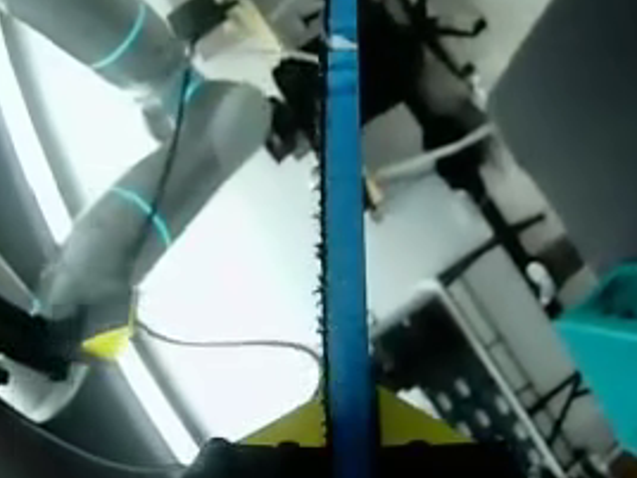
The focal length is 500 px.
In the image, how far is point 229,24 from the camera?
10.525ft

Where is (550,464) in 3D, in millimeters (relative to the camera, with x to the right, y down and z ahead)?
(1352, 1384, 2566)

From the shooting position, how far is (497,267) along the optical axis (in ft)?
10.203

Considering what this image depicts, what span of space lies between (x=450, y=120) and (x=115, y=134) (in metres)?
2.241

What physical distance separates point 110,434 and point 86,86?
2.378 metres

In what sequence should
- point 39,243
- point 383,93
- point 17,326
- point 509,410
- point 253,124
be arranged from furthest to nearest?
point 39,243, point 509,410, point 383,93, point 253,124, point 17,326

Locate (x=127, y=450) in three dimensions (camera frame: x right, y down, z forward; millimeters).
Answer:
(-1194, 1315, 2759)

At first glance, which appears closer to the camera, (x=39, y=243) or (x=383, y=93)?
(x=383, y=93)

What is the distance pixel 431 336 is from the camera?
2702 millimetres

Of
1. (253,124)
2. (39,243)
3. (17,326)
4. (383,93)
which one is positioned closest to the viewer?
(17,326)

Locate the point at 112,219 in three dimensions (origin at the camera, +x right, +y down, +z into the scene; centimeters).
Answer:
(-21.0, -1.7, 48.2)

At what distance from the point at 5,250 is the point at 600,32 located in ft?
11.297

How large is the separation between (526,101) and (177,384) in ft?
9.539

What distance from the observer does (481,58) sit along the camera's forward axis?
2.215 meters

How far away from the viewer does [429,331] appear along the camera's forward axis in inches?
106.47

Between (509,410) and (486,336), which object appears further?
(486,336)

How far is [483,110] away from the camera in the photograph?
2525 mm

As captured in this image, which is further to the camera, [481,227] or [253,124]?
[481,227]

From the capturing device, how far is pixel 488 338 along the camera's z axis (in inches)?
121.06

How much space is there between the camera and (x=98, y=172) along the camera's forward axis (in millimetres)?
3220

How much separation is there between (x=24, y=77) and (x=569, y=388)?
182.44 inches

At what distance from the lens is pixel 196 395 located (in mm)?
3076

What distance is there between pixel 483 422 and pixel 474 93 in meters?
1.841
